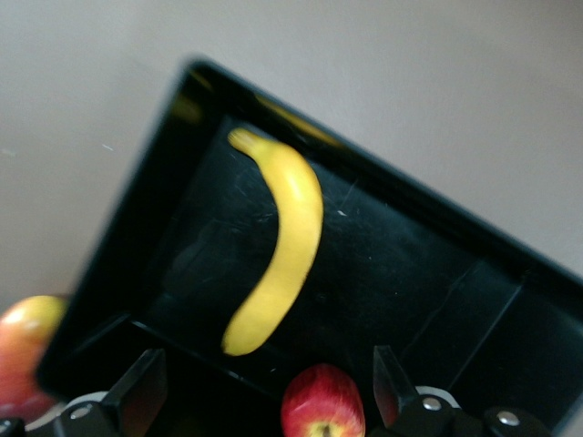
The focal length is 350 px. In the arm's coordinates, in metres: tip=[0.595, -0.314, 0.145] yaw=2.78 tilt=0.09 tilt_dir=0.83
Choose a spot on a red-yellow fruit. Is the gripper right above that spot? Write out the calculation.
Red-yellow fruit: at (24, 350)
Where the gripper would land: (286, 276)
Offset right in the image ~ -0.214 m
Offset up in the image ~ -0.059 m
Image right, in the arm's axes = (cos(yaw), sin(yaw)) = (cos(2.78), sin(2.78)) = (-0.935, 0.354)
Image up, in the arm's axes = (-sin(yaw), cos(yaw)) = (-0.354, -0.935)
Move = offset right * image right + offset up * image up = -0.214 * (-0.935, 0.354) + (-0.059) * (-0.354, -0.935) = (0.221, -0.021) m
New position = tip + move = (0.595, -0.314) + (0.221, -0.021) = (0.816, -0.335) m
Length of the move = sqrt(0.221**2 + (-0.021)**2) = 0.222 m
Lined up (within 0.02 m)? 0.222 >= 0.02, so no
